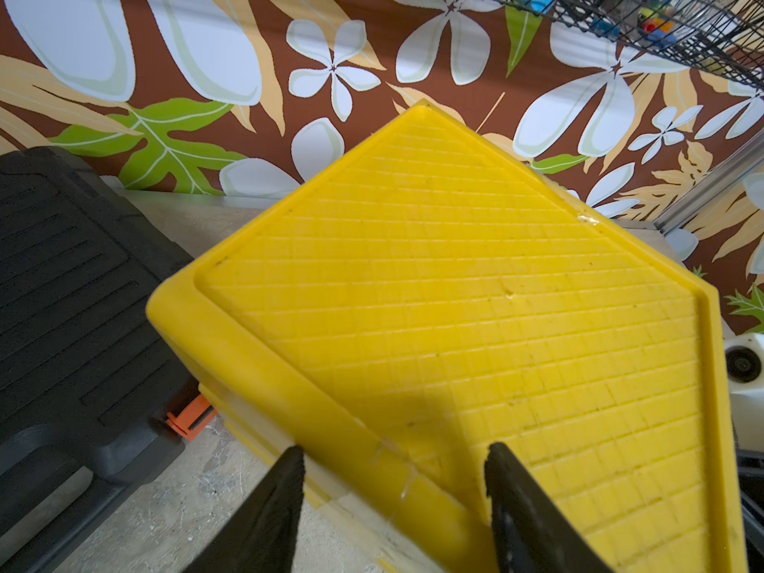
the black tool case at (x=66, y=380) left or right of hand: Left.
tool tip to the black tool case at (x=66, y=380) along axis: 91 millimetres.
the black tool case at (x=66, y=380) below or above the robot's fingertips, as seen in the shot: Above.
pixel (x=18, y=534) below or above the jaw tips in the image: Below.
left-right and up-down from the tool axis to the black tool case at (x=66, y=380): 209 millimetres to the left, then 55 millimetres down.
